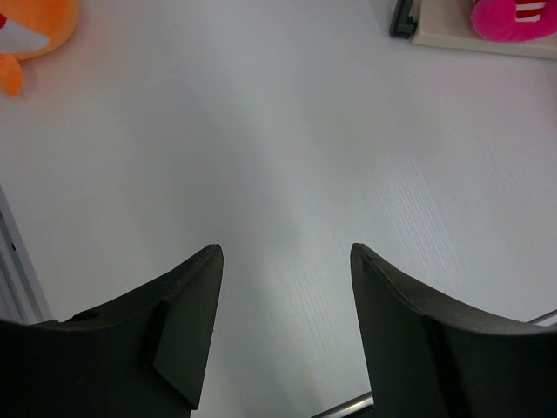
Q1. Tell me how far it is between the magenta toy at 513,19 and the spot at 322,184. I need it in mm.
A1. The distance is about 269mm.

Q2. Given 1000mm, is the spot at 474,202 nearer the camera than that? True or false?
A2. True

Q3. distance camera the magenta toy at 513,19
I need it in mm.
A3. The magenta toy at 513,19 sits about 359mm away.

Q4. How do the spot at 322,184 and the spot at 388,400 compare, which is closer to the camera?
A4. It's the spot at 388,400.

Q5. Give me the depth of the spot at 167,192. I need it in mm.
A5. About 418mm from the camera.

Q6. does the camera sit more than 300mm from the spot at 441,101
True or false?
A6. True

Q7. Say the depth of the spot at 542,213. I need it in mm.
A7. Looks like 440mm.

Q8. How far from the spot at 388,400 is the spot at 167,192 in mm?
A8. Close to 373mm.

